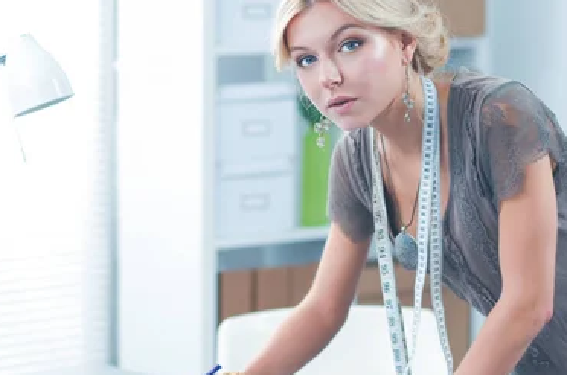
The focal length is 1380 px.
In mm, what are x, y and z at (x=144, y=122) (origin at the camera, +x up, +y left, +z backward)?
(174, 374, -3732)

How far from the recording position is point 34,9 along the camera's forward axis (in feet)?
12.0

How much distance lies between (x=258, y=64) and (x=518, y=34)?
3.09 feet

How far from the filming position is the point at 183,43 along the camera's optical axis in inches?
141

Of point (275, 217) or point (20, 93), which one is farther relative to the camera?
point (275, 217)

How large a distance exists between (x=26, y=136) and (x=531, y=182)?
6.81 ft

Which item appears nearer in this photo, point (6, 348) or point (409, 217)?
point (409, 217)

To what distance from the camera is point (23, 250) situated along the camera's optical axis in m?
3.70

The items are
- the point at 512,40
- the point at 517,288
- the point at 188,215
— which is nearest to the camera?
the point at 517,288

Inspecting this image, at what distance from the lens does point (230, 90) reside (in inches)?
140

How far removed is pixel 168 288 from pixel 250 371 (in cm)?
155

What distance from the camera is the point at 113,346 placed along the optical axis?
13.0ft

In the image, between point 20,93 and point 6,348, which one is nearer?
point 20,93

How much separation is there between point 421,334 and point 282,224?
1.02 m

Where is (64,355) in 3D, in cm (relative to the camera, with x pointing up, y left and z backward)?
(-47, 60, -384)

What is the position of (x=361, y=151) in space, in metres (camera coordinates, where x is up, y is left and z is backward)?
(0.06, -0.12, -2.18)

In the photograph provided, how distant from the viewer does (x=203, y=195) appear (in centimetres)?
355

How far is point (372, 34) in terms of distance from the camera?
1931 mm

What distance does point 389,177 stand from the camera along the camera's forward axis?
2152mm

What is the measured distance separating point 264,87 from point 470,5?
2.48ft

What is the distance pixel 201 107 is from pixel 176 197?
274 mm

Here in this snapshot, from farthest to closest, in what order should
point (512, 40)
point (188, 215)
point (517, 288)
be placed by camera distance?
1. point (512, 40)
2. point (188, 215)
3. point (517, 288)

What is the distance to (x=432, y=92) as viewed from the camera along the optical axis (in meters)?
2.05
